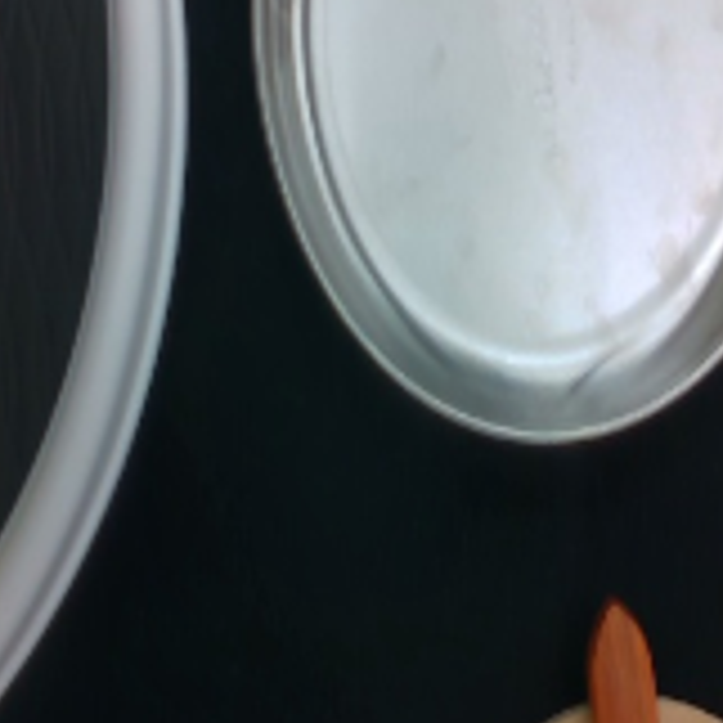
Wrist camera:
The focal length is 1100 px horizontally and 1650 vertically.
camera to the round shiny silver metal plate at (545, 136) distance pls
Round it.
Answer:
32 centimeters
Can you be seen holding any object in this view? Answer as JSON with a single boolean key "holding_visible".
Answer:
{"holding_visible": false}
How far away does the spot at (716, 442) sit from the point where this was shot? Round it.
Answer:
32 centimeters
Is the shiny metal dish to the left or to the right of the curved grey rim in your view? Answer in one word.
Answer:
Right
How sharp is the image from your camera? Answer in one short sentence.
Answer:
The image is somewhat soft and blurry.
